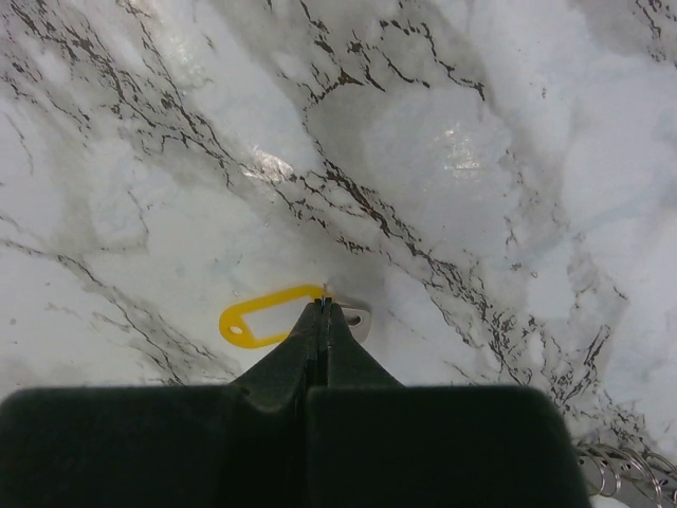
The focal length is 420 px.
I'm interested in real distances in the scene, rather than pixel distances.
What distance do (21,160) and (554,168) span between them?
0.177 metres

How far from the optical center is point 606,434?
0.631 feet

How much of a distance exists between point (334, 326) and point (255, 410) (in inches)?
3.11

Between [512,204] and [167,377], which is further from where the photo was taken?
[167,377]

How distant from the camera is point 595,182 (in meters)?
0.134

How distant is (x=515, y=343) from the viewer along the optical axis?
0.551 ft

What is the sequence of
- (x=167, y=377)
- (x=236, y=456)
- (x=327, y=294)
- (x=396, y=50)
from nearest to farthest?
(x=236, y=456) < (x=396, y=50) < (x=327, y=294) < (x=167, y=377)

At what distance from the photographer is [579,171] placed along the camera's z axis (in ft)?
0.435

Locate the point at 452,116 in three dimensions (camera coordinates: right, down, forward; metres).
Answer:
(0.034, -0.042, 0.126)

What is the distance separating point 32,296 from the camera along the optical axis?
167 millimetres

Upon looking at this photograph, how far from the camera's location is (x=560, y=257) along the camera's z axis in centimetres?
14.8

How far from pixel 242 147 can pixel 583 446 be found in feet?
0.668

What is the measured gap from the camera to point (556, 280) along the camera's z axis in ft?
0.502

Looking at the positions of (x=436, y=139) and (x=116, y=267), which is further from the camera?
(x=116, y=267)

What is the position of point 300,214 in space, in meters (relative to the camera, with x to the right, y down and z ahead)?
(-0.014, -0.015, 0.144)

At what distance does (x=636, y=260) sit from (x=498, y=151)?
0.223 feet

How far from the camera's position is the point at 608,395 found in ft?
0.591
